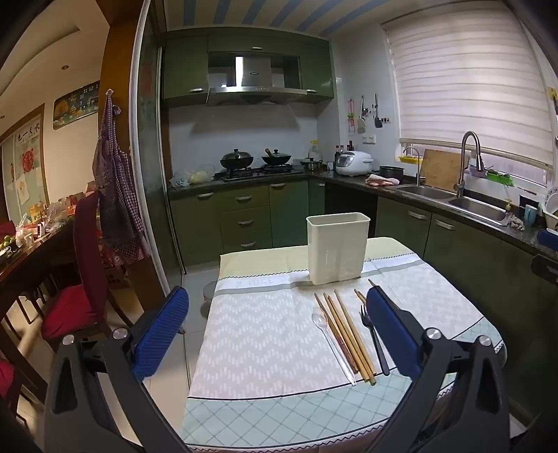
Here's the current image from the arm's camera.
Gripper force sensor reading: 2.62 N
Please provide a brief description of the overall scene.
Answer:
The photo shows a kitchen with dark green cabinets, a dark countertop, a stove beneath a range hood, and a sink under a window with a blind. In the foreground, a white container stands on a cloth-covered table, with several long-handled utensils lying in front of it. Red chairs and a wooden table are visible on the left, and blue gripper pads appear at the lower edges of the view.
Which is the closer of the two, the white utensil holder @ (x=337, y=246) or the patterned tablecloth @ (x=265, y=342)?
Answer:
the patterned tablecloth
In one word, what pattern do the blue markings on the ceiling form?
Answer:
Stripes
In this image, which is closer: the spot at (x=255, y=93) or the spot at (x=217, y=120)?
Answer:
the spot at (x=255, y=93)
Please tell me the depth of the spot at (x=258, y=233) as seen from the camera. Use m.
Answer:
about 2.02 m
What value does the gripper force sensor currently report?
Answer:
2.62 N
